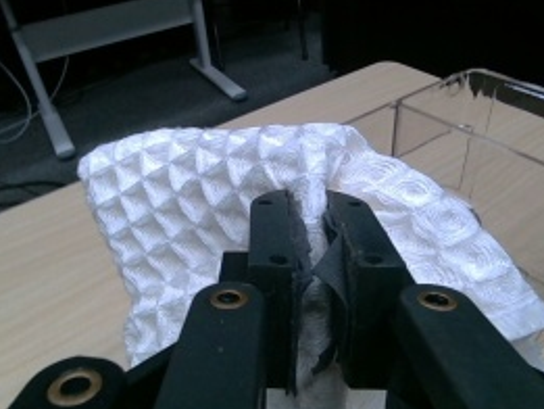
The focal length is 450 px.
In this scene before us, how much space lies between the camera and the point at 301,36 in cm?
234.5

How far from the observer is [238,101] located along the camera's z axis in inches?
77.50

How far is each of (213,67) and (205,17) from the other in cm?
22.5

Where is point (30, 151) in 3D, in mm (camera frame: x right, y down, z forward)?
(-936, -205, 1734)

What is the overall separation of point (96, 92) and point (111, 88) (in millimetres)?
70

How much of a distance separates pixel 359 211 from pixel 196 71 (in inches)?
90.08

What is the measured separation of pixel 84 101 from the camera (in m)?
2.069

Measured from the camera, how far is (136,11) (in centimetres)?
193.6

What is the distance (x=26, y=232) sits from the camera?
1.401 feet

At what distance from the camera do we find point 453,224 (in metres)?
0.103

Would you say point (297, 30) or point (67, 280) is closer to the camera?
point (67, 280)

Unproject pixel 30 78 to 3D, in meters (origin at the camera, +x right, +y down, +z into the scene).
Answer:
(-0.967, -0.504, 1.791)

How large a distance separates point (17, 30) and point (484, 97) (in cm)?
183.9

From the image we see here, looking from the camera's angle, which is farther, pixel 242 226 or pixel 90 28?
pixel 90 28

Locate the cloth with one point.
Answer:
(242, 190)

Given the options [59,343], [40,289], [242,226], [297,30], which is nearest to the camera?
[242,226]

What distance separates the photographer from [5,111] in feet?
6.516

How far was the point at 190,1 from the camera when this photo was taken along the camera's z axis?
202.7 cm
